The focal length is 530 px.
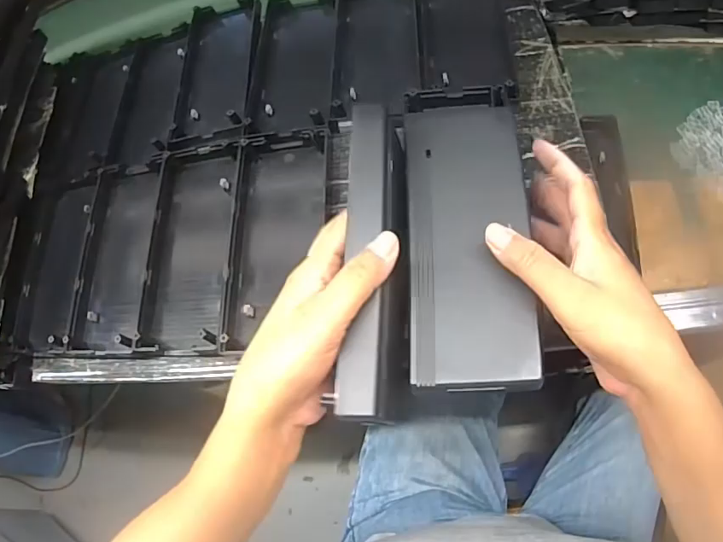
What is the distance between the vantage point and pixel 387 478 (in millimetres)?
545

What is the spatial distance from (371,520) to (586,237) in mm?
420

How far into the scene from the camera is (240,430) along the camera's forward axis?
23.8cm

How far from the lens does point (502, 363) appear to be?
0.252 meters

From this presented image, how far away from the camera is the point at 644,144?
427mm

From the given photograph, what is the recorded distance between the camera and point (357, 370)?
0.238 m

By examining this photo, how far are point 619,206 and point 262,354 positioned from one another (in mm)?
296

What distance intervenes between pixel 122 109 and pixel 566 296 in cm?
43.9

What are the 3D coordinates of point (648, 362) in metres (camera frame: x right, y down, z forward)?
(0.136, 0.042, 0.218)

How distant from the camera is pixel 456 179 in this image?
292 millimetres

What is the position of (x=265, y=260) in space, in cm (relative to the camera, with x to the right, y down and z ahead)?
(-7.0, -0.8, 37.6)

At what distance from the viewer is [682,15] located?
40.1cm

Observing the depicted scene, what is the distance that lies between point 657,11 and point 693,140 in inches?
5.06

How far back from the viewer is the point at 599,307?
0.226 meters

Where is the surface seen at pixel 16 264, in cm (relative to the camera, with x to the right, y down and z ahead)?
(-31.6, -0.7, 40.8)

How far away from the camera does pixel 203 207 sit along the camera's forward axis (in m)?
0.411
